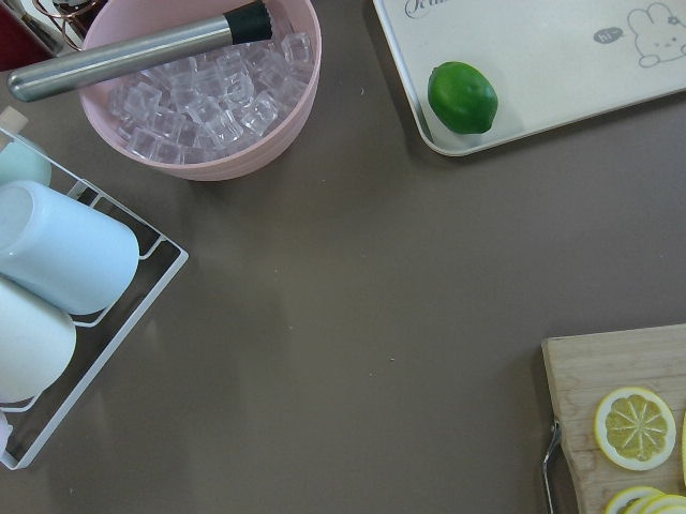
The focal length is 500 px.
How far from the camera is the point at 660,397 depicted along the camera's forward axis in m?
0.37

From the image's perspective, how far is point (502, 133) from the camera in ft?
1.47

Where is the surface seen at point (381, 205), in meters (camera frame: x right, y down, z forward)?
(0.034, -0.049, 0.447)

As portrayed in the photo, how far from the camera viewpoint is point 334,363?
416 millimetres

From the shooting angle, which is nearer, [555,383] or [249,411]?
[555,383]

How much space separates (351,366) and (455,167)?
0.20m

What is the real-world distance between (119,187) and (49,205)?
0.591 feet

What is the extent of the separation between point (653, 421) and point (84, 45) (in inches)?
20.67

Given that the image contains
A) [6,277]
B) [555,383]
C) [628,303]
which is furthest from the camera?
[628,303]

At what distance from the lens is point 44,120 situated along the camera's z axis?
0.50 meters

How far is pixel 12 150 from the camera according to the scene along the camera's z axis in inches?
12.58

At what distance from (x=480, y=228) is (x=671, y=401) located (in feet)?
0.63

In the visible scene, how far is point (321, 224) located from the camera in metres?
0.45

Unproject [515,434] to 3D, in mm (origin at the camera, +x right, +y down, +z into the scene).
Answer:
(134, 136, 390)

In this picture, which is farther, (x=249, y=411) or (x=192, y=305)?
(x=192, y=305)

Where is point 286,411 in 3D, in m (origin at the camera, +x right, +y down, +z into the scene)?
(-0.047, 0.125, 0.410)

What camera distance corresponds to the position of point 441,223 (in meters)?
0.44

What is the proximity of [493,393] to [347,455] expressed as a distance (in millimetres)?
126

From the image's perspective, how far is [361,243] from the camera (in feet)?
1.44

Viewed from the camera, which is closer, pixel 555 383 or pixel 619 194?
pixel 555 383

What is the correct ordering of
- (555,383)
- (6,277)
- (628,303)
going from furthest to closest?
1. (628,303)
2. (555,383)
3. (6,277)

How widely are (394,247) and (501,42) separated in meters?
0.23

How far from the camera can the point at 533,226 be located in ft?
1.41
